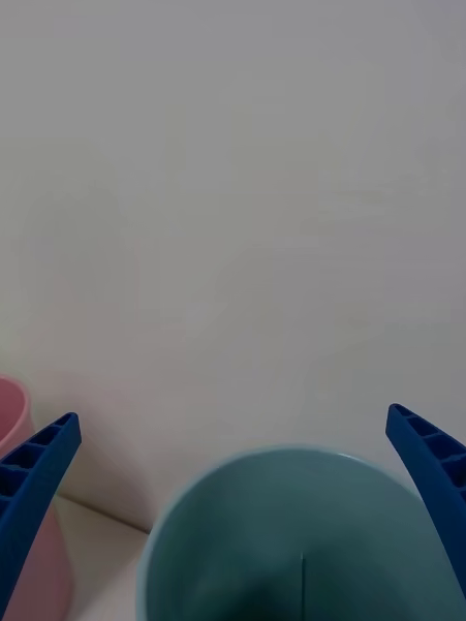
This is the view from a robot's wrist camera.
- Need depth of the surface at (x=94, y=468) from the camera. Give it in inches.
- roughly 18.6 inches
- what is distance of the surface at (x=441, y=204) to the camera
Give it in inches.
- roughly 9.7 inches
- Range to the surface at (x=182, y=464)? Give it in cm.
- roughly 41.0 centimetres
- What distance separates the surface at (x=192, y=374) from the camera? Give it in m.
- roughly 0.359 metres
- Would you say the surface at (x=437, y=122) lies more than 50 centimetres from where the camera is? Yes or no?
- no
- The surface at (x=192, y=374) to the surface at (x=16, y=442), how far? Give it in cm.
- roughly 14.8 centimetres
